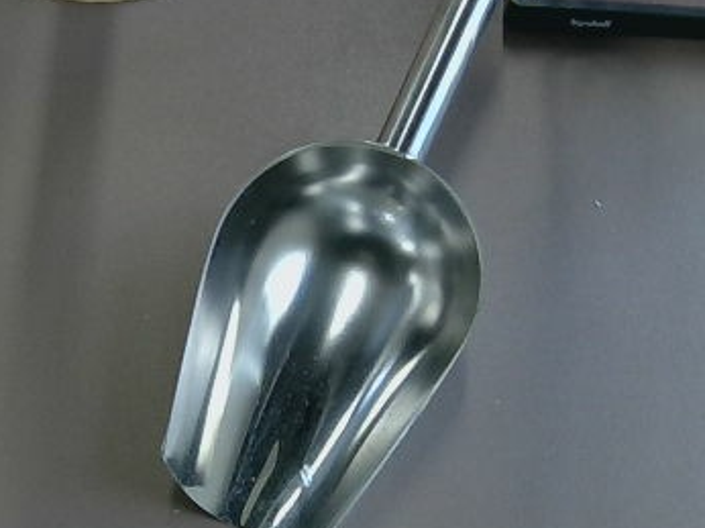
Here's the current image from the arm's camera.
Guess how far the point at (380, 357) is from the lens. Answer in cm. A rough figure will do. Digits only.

34

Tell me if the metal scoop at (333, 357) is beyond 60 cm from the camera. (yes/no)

no

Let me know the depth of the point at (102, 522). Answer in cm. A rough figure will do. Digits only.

35

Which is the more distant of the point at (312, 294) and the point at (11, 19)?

point at (11, 19)

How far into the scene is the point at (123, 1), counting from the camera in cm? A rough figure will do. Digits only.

41

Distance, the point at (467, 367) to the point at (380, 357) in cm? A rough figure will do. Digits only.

4

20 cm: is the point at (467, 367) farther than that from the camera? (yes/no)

yes

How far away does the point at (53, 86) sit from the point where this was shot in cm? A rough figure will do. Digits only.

40

